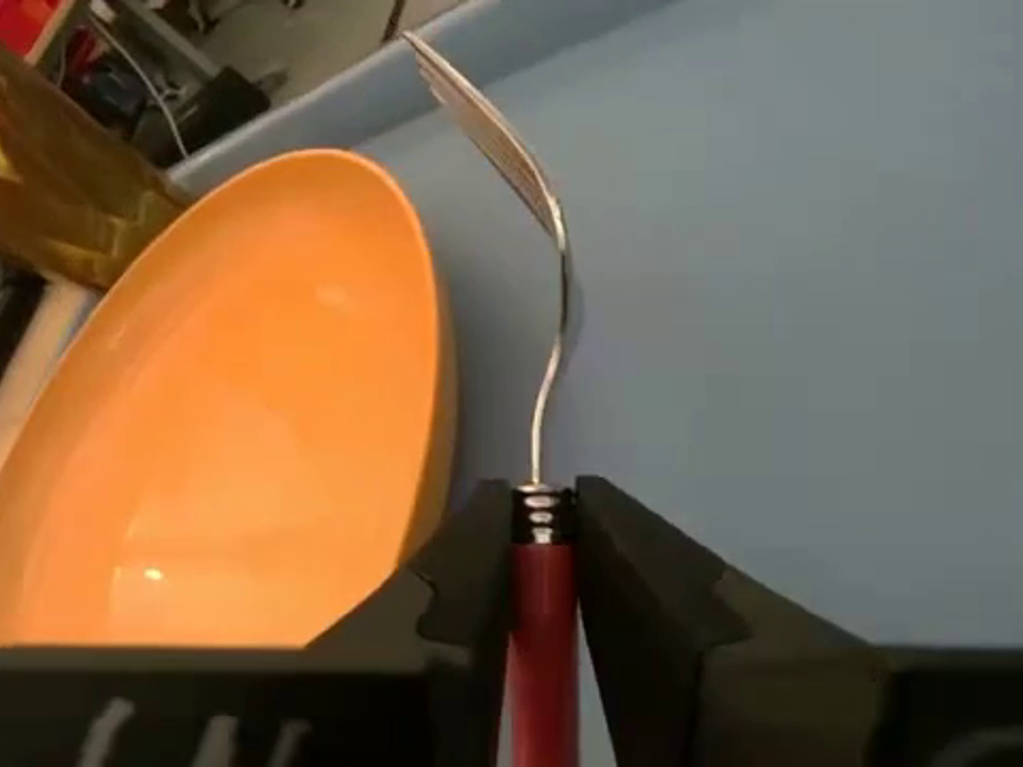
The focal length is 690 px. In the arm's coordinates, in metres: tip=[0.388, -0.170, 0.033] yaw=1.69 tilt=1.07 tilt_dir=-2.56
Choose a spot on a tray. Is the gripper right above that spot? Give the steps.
Tray: pixel (849, 278)
Where the gripper would land: (638, 557)
Gap right in the picture ≈ 0.049 m
Gap up in the picture ≈ 0.046 m
Picture right, in the arm's axes = (cos(yaw), sin(yaw)) = (cos(1.69), sin(1.69)) = (-0.119, 0.993)
Picture up, in the arm's axes = (-sin(yaw), cos(yaw)) = (-0.993, -0.119)
Move = gap right · picture right + gap up · picture up = 0.049 · (-0.119, 0.993) + 0.046 · (-0.993, -0.119) = (-0.052, 0.043) m
Goal = tip + move = (0.388, -0.170) + (-0.052, 0.043) = (0.336, -0.127) m
Distance to move = √((-0.052)² + 0.043²) = 0.067 m
Lined up (within 0.02 m)? 0.067 ≥ 0.02, so no
